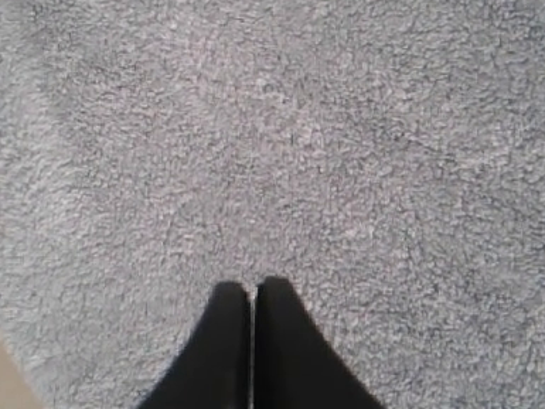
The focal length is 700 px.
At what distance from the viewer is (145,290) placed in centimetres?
25.9

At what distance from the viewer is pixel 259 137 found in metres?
0.24

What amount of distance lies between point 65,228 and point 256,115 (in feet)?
0.30

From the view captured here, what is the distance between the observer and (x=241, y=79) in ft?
0.78

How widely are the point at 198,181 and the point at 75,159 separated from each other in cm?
5.6

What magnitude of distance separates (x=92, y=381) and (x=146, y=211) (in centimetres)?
7.2

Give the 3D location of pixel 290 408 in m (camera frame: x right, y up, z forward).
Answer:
(0.002, -0.023, 0.080)

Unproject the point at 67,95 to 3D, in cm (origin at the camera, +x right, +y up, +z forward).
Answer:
(-8.1, 4.3, 27.1)

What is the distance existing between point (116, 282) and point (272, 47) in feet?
0.35

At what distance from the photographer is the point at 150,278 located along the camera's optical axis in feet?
0.85

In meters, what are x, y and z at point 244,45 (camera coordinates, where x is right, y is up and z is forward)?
(-0.010, 0.055, 0.237)

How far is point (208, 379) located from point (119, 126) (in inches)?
7.41

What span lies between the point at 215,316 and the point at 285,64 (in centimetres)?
14.2

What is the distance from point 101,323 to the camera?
0.27 meters

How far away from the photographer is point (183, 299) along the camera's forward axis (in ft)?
0.83

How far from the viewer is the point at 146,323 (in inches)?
10.24

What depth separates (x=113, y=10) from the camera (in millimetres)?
263

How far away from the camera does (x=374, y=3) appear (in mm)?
214
